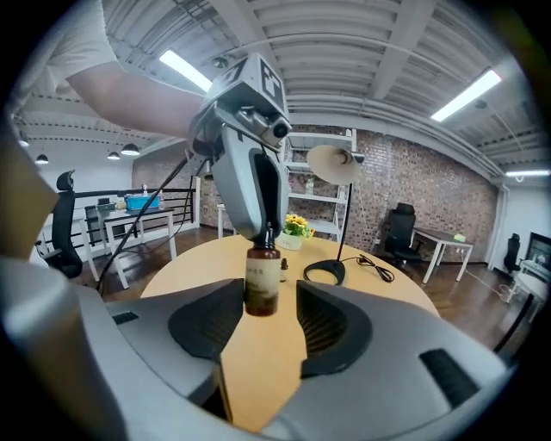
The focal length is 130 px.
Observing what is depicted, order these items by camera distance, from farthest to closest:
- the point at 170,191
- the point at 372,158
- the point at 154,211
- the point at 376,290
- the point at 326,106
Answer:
1. the point at 170,191
2. the point at 372,158
3. the point at 326,106
4. the point at 154,211
5. the point at 376,290

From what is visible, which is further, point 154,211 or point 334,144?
point 334,144

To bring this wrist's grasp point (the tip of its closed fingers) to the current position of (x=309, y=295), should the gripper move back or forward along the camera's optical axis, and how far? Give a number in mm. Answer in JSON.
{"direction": "back", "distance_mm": 27}

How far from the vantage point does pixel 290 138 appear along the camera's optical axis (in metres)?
1.758

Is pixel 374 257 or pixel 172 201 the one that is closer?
pixel 374 257

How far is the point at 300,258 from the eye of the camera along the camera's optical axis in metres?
0.569

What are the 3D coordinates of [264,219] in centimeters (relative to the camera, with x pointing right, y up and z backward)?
(-0.7, -0.3, -11.0)

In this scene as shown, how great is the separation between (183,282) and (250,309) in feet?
1.220

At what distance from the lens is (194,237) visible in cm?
246.4

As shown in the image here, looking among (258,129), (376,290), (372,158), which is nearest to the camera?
(258,129)

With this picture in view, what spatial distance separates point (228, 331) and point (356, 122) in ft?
9.723

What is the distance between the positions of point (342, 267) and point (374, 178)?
2.282m

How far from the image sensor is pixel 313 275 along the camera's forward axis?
0.448 metres

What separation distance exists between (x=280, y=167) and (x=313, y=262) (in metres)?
0.500

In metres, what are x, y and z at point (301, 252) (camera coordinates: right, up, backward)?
(0.145, -0.187, -0.631)

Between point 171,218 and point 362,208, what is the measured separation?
2.945 m

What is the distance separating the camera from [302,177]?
228.3cm

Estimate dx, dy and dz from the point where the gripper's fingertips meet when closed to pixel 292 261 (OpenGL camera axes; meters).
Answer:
(0.091, -0.145, -0.434)

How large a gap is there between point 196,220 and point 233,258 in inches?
124.10

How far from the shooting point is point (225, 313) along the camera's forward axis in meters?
0.071

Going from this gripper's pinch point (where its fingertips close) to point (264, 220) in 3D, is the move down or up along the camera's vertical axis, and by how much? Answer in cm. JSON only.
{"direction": "up", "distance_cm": 4.9}

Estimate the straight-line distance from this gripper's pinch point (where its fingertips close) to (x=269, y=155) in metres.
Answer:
0.130

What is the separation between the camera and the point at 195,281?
0.347 m

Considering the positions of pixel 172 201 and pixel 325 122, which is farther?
pixel 172 201

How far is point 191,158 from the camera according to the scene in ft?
0.464

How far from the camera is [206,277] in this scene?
1.222 ft

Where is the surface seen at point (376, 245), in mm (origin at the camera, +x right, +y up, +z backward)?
(1956, -554, -2031)
